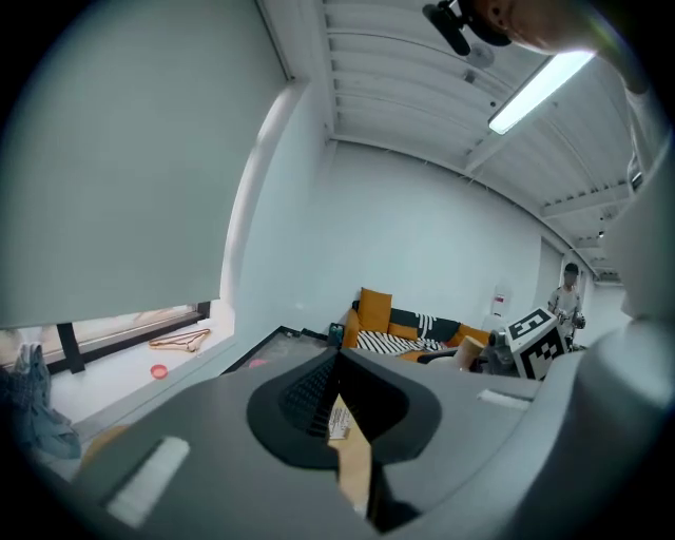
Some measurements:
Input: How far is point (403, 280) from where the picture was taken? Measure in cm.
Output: 191.5
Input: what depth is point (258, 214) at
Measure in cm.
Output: 99.9
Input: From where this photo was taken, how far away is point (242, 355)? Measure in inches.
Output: 44.6
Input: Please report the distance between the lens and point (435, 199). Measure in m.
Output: 1.868
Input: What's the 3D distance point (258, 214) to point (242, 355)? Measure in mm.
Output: 1150
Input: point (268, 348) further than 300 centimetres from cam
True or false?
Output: False
